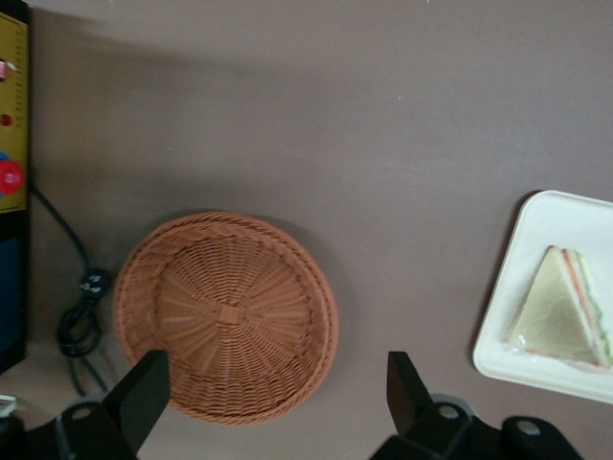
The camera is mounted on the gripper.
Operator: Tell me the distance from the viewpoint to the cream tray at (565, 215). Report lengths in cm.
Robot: 47.1 centimetres
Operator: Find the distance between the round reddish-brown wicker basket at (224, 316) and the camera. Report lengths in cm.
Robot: 51.2 centimetres
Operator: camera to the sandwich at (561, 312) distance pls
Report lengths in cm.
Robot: 48.2 centimetres
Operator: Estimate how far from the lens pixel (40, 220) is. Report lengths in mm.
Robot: 514 millimetres
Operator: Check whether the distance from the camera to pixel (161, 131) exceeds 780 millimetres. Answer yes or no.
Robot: no
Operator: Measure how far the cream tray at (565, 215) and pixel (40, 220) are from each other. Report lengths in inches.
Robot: 27.7 inches
